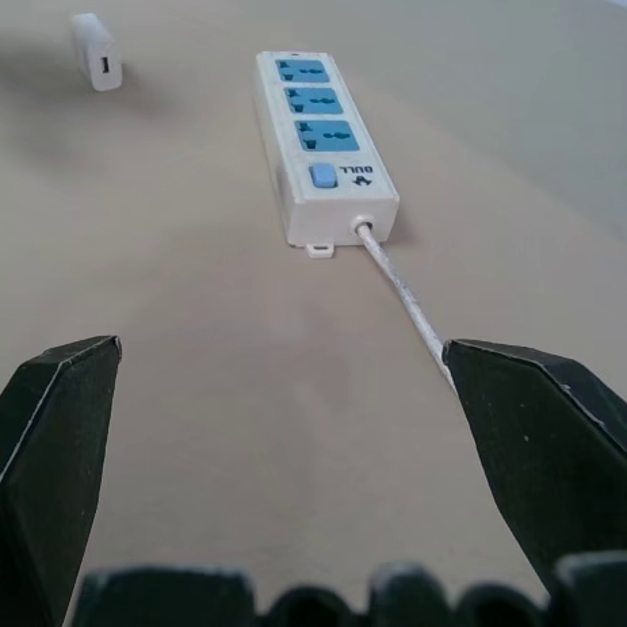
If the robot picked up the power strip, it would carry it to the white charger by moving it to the left in the frame.
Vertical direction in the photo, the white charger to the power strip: down.
